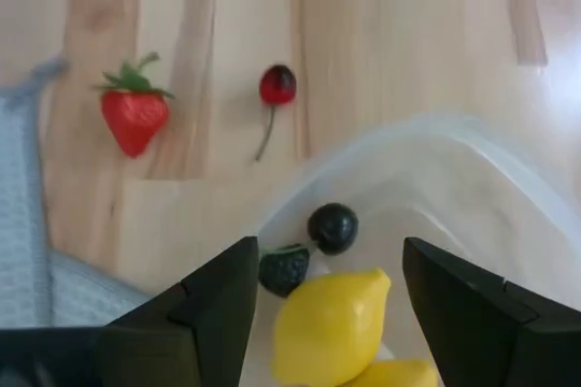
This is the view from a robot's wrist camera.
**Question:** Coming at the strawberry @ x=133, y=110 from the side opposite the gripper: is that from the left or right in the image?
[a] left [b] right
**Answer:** [a] left

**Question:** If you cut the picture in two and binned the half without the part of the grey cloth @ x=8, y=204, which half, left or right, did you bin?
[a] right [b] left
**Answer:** [a] right

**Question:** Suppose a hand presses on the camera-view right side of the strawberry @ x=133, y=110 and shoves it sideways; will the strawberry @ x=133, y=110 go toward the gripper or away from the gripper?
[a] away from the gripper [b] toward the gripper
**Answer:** [a] away from the gripper

